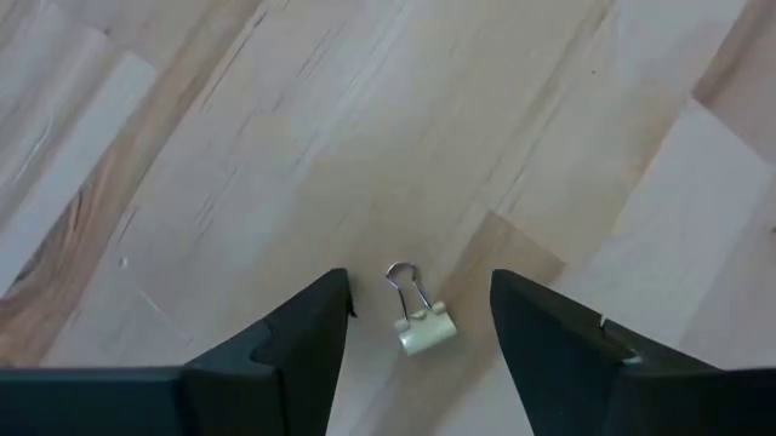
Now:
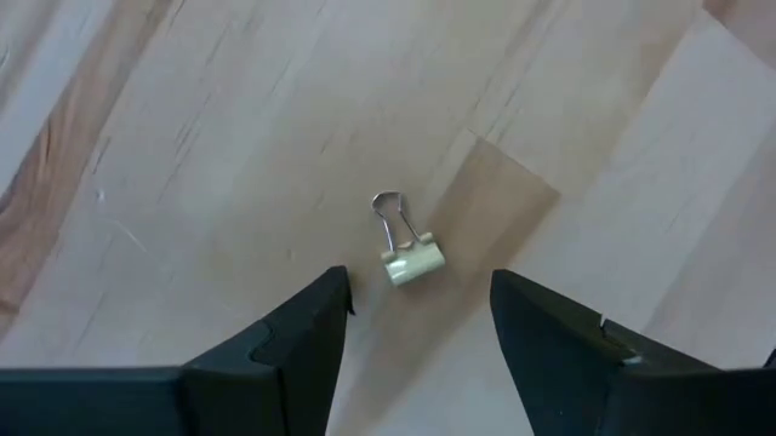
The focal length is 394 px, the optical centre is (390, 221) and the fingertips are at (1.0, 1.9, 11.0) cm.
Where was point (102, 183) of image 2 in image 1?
[126, 251]
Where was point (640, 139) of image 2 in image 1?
[640, 214]
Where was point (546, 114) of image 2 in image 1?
[552, 189]
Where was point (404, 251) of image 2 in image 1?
[417, 320]
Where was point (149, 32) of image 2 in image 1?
[183, 110]
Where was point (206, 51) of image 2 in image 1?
[236, 128]
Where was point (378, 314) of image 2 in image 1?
[391, 381]
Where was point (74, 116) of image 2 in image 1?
[106, 186]
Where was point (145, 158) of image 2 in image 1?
[171, 227]
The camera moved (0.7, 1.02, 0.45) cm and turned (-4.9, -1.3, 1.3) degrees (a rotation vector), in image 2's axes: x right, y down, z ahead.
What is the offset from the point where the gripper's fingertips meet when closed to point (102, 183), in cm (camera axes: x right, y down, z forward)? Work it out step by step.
Match in image 1: (126, 251)
Lens distortion: small
Without the rotation = (126, 251) rotated by (4.9, 1.3, -1.3) degrees = (140, 223)
Shift in y = 223 - 183 = 40 px
Pixels from centre = 223 - 221 = 2 px
Depth = (focal length × move down - pixels from centre × move ahead) / shift = (394 × 1.02 - 2 × 0.45) / 40 = (401.88 - 0.9) / 40 = 400.98 / 40 = 10.0 cm
Right of the camera = (x - centre x) × depth / focal length = (102 - 390) × 10.0 / 394 = -7.3 cm
Down from the camera = (y - centre y) × depth / focal length = (183 - 221) × 10.0 / 394 = -1.0 cm
Offset = (right, down, depth) - fingertips = (-7.3, -1.0, 10.0) - (1.0, 1.9, 11.0) = (-8.3, -2.9, -1.0) cm
Between the fingers? no
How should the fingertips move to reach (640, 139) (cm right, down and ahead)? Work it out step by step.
Match in image 1: (640, 214)
Lens distortion: small
Without the rotation = (640, 214) rotated by (4.9, 1.3, -1.3) degrees = (654, 174)
Shift in y = 174 - 139 = 35 px
Pixels from centre = 174 - 221 = -47 px
Depth = (focal length × move down - pixels from centre × move ahead) / shift = (394 × 1.02 - (-47) × 0.45) / 35 = (401.88 - (-21.15)) / 35 = 423.03 / 35 = 12.1 cm
Right of the camera = (x - centre x) × depth / focal length = (640 - 390) × 12.1 / 394 = 7.7 cm
Down from the camera = (y - centre y) × depth / focal length = (139 - 221) × 12.1 / 394 = -2.5 cm
Offset = (right, down, depth) - fingertips = (7.7, -2.5, 12.1) - (1.0, 1.9, 11.0) = (6.7, -4.4, 1.1) cm
Between the fingers? no
